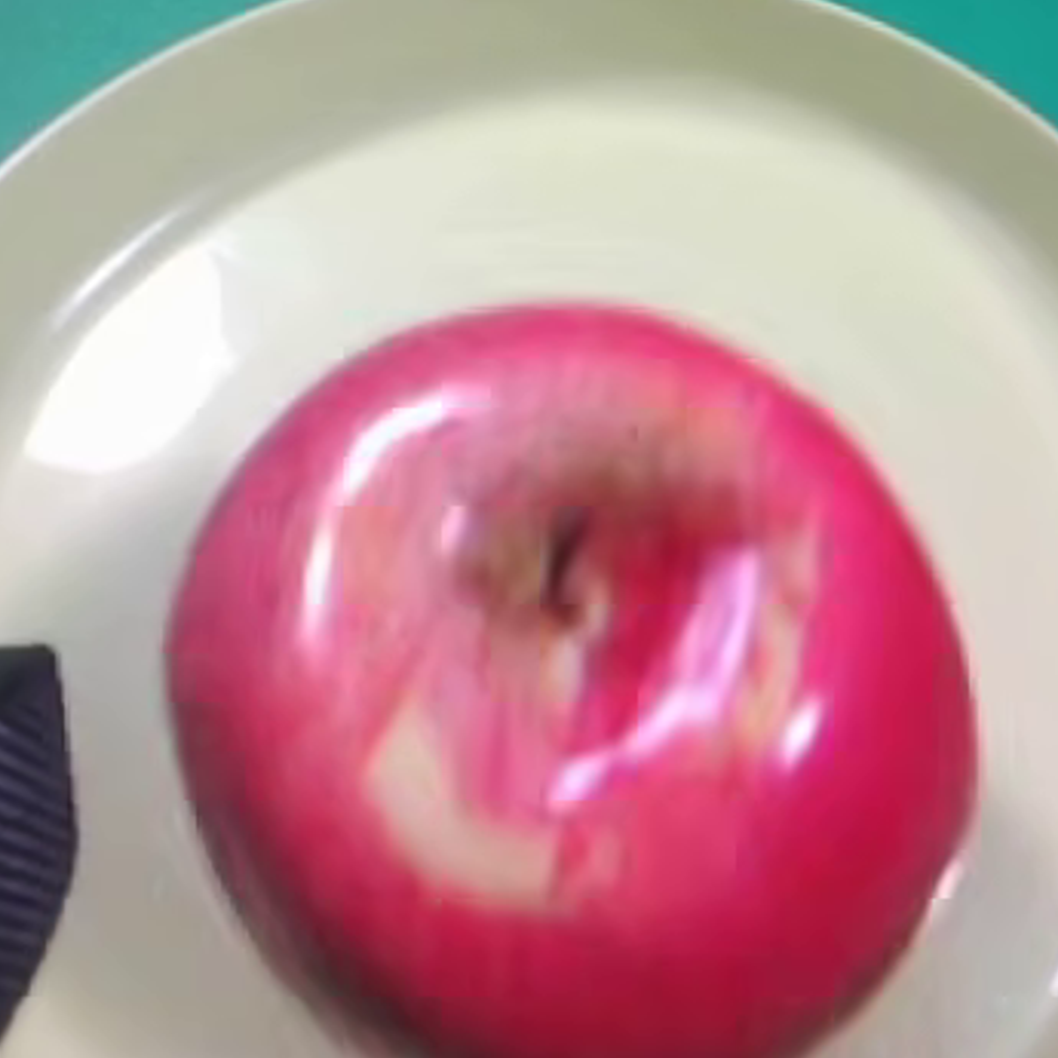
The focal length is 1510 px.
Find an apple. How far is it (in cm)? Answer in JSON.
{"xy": [571, 691], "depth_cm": 12.7}
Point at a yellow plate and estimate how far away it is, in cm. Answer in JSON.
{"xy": [1007, 329], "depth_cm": 21.9}
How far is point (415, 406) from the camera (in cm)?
14.1
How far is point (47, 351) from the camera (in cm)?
21.0
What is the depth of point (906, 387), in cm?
21.6
